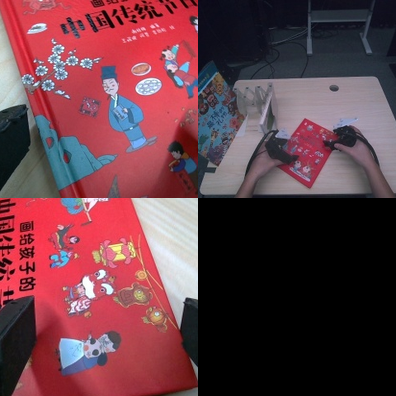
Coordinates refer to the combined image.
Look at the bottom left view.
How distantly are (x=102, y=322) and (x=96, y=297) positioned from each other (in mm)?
13

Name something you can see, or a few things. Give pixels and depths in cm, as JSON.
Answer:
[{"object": "red book", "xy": [28, 251], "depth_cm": 11.9}]

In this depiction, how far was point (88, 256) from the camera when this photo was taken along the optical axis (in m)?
0.116

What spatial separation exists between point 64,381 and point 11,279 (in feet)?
0.193

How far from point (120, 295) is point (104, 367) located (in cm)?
3.4

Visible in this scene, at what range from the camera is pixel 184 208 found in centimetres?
15.4

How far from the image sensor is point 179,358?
91mm

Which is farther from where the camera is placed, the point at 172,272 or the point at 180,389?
the point at 172,272

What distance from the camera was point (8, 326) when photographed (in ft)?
0.214

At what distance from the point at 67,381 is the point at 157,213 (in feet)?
0.422

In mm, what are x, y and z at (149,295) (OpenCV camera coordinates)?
(24, -1, 103)

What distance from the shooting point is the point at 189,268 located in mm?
131

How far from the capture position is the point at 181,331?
0.093 m

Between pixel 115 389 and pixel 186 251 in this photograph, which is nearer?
pixel 115 389

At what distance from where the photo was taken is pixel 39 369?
0.089m

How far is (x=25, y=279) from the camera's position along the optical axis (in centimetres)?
10.8

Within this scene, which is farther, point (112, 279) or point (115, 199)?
point (115, 199)

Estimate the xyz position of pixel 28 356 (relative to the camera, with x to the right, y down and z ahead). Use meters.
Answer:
(-0.029, 0.024, 0.083)
